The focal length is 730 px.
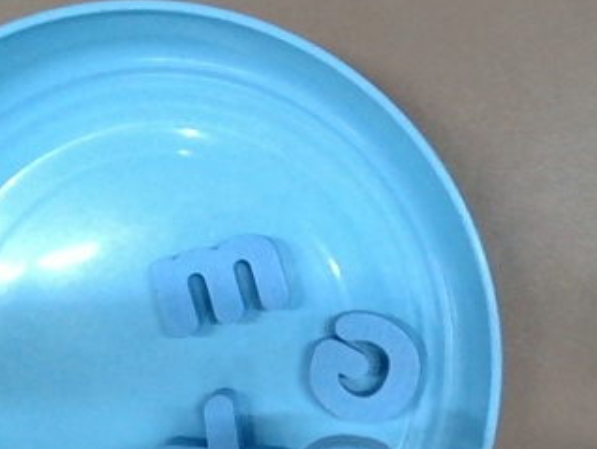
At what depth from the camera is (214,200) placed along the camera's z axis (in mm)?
236

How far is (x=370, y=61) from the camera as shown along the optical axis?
0.237m

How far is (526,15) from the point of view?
0.232 m

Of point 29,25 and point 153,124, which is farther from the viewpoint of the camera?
point 153,124

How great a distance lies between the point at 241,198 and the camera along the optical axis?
0.771ft

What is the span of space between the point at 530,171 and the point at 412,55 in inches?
2.13

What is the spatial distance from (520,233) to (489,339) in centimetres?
4.4

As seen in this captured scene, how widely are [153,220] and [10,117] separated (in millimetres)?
52

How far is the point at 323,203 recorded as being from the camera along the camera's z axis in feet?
0.758

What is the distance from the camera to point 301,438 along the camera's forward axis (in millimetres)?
228

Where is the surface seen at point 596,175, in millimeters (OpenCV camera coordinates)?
(97, -16, 227)

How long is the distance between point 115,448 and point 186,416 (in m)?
0.025

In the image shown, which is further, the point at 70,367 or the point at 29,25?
the point at 70,367

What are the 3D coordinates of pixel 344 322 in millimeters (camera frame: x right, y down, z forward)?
(15, 30, 223)

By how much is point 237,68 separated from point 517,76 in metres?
0.090

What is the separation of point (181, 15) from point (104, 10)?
0.070ft

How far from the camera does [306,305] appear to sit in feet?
0.758

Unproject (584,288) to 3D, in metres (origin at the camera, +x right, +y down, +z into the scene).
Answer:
(0.092, 0.021, 0.225)

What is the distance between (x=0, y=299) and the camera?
24.2cm

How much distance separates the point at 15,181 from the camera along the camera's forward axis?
0.788 ft
